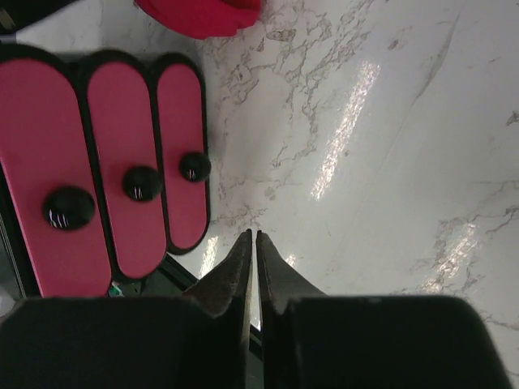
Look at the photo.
Would nudging the dark knob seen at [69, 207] a little to the left in the camera's view make the gap between the dark knob and the gripper smaller or larger? -> larger
If this image were projected onto a see-through screen, is the dark knob on the left or right for viewers behind the screen? -> right
